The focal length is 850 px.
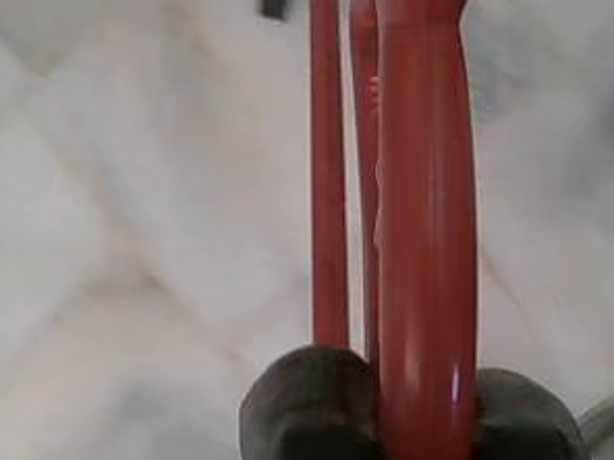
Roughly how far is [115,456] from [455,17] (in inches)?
25.84

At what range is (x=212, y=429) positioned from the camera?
26.18 inches

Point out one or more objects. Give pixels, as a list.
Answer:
- red hanger (417, 224)

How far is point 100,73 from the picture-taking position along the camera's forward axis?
69.3 cm

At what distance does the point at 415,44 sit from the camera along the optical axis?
0.073m

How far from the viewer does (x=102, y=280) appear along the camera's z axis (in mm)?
683

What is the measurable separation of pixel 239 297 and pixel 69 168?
0.569ft

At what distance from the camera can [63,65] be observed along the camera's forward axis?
698mm

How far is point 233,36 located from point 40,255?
9.26 inches

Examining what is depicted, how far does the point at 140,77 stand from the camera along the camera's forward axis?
68.9cm

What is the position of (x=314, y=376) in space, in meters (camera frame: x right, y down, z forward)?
(0.001, 0.014, 0.080)

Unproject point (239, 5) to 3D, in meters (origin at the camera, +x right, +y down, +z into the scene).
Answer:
(-0.053, -0.175, 0.682)

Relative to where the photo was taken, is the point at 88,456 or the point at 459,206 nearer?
the point at 459,206

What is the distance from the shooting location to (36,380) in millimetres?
687

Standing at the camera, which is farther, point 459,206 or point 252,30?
point 252,30

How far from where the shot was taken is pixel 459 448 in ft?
0.227

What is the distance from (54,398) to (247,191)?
0.232 meters
